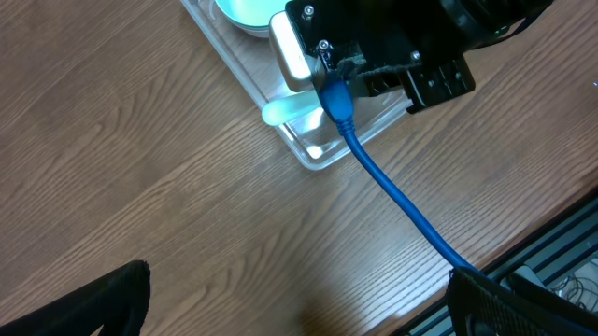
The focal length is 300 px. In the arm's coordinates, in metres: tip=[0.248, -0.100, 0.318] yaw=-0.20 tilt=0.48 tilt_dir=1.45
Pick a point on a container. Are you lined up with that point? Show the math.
Container: at (310, 135)
Where the gripper would land: (309, 198)
Gap right in the image ≈ 0.001 m
Gap up in the image ≈ 0.087 m
Image right, in the arm's axes = (cos(yaw), sin(yaw)) = (cos(-0.20), sin(-0.20)) = (0.980, -0.199)
Image up, in the arm's axes = (-sin(yaw), cos(yaw)) = (0.199, 0.980)
Move = gap right · image right + gap up · image up = 0.001 · (0.980, -0.199) + 0.087 · (0.199, 0.980) = (0.018, 0.085) m
Target = tip + move = (0.248, -0.100) + (0.018, 0.085) = (0.266, -0.015) m
Distance to move = √(0.018² + 0.085²) = 0.087 m
Lined up (within 0.02 m)? 0.087 ≥ 0.02, so no
